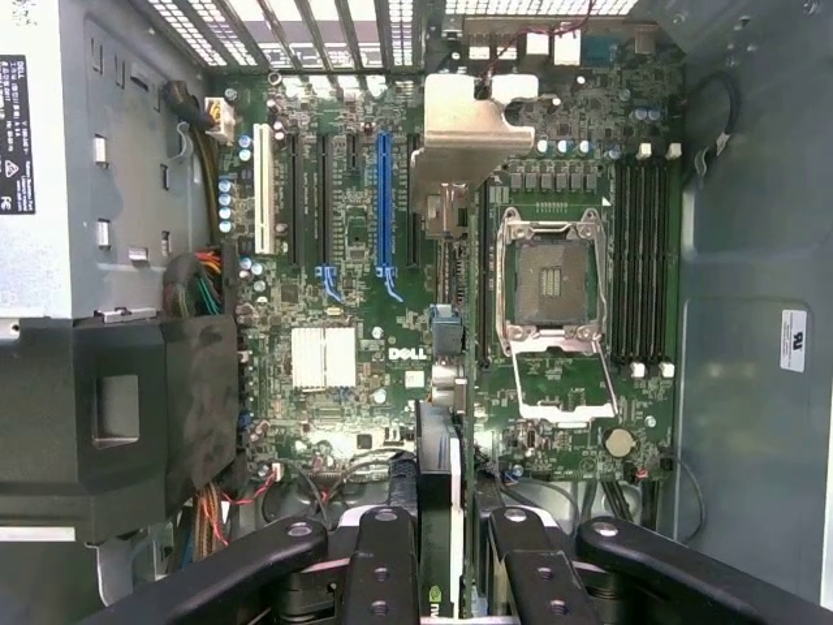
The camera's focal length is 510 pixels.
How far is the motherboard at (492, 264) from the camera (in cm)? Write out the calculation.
Real size ≈ 30.3 cm
Edge pixels: (239, 269), (676, 261)
Size in the image = sqrt((676 - 239)^2 + (269 - 261)^2) = 437 px
Depth = focal length * real size / size in the image = 510 * 30.3 / 437 = 35.4 cm
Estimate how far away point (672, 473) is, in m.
0.365
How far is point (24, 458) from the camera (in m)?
0.217
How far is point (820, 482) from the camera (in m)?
0.225
